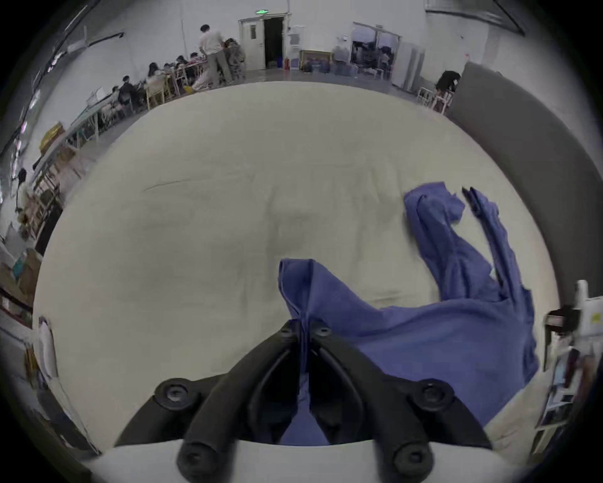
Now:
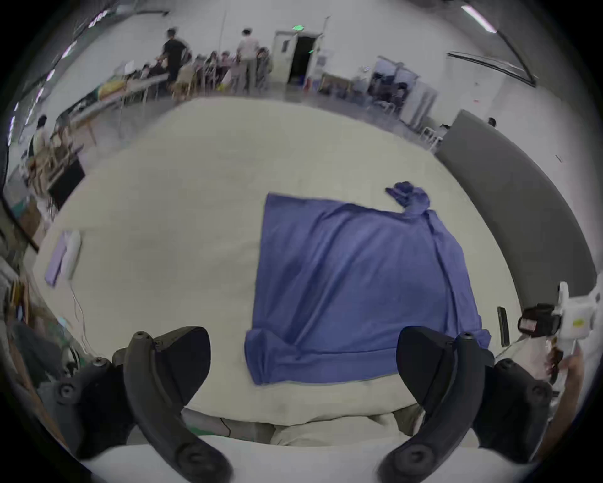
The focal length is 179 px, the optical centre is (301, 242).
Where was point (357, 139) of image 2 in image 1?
[354, 107]
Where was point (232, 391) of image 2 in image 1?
out of view
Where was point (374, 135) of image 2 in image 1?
[374, 99]
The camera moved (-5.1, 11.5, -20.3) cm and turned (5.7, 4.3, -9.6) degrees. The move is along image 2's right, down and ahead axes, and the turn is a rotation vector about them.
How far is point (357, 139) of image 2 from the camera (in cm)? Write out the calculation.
Match in image 1: (354, 107)
Lens distortion: too large to triangulate
Depth by eye: about 77.9 cm
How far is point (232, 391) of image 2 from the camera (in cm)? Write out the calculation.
Match in image 1: out of view, so can't triangulate
Depth by eye: about 18.2 cm
